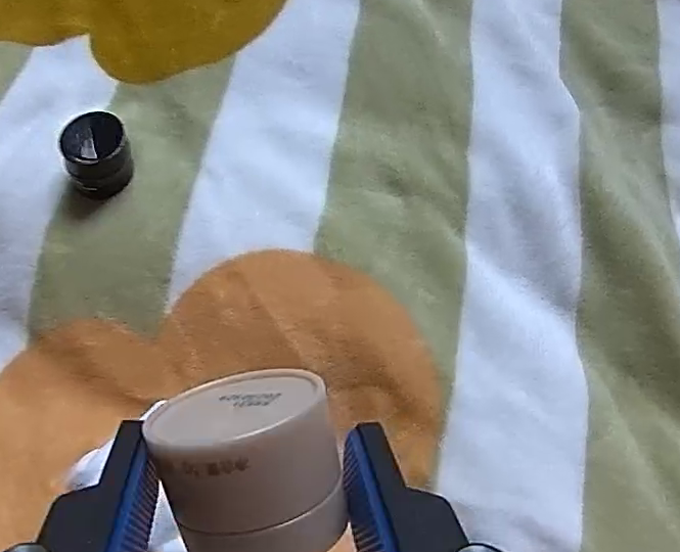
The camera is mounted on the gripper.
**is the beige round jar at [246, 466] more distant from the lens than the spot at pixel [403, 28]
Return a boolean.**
False

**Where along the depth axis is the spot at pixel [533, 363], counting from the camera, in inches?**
It's roughly 10.6 inches from the lens.

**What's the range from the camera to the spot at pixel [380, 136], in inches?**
Looks like 12.2 inches.

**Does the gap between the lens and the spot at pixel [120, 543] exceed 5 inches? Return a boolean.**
False

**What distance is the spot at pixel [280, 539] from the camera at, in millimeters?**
I'd estimate 99 millimeters.

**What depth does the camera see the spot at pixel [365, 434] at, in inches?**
About 4.6 inches.

